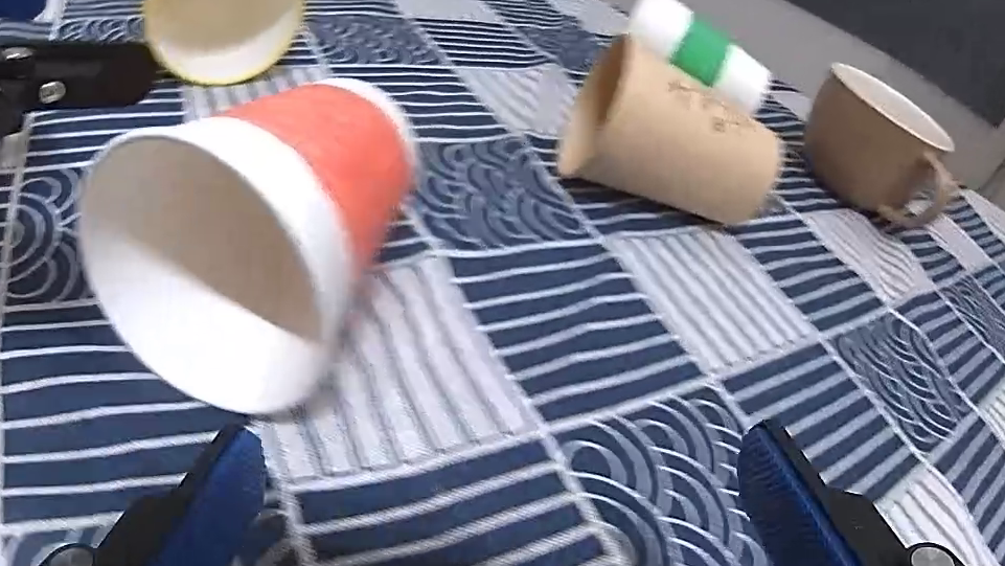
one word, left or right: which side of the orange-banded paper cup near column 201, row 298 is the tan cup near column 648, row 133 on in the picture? right
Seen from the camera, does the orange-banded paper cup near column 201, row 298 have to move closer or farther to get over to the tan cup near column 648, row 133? farther
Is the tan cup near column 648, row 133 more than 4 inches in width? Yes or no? No
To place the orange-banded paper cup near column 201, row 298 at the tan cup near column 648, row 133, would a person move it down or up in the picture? up
